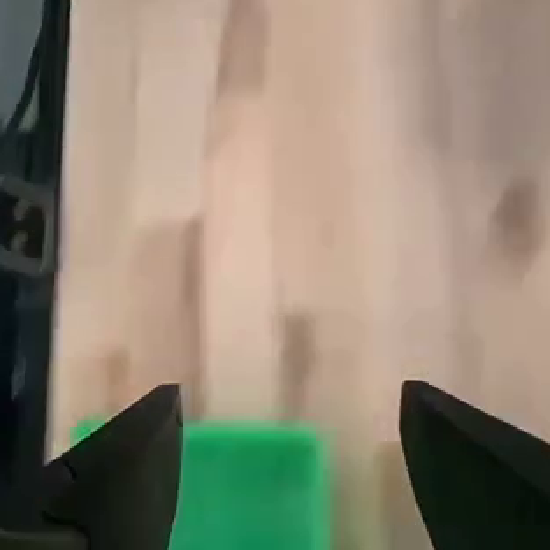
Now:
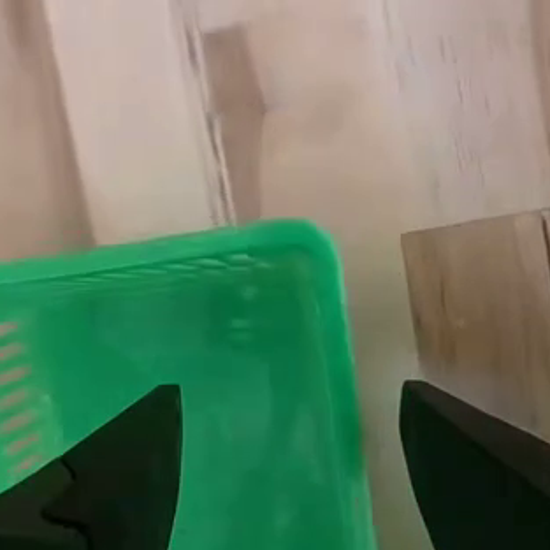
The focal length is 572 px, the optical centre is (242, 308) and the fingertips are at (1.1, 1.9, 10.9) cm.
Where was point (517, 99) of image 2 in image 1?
[440, 367]
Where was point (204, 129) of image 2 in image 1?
[276, 367]
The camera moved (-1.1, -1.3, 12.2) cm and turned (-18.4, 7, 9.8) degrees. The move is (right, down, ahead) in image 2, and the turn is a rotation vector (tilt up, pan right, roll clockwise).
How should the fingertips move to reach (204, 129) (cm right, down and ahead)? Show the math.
In image 1: (276, 367)
Lens distortion: small
Without the rotation = (276, 367) rotated by (18.4, -7, -9.8) degrees = (199, 181)
Shift in y = 181 − 129 = 52 px
Pixels from centre = 181 − 308 = -127 px
Depth = (focal length × move down − pixels from centre × move ahead) ÷ shift = (572 × (-1.3) − (-127) × 12.2) ÷ 52 = (-743.6 − (-1549.4)) ÷ 52 = 805.8 ÷ 52 = 15.5 cm
Right of the camera = (x − centre x) × depth ÷ focal length = (204 − 242) × 15.5 ÷ 572 = -1.0 cm
Down from the camera = (y − centre y) × depth ÷ focal length = (129 − 308) × 15.5 ÷ 572 = -4.9 cm
From the fingertips = (right, down, depth) − fingertips = (-1.0, -4.9, 15.5) − (1.1, 1.9, 10.9) = (-2.1, -6.8, 4.6) cm
Between the fingers? no
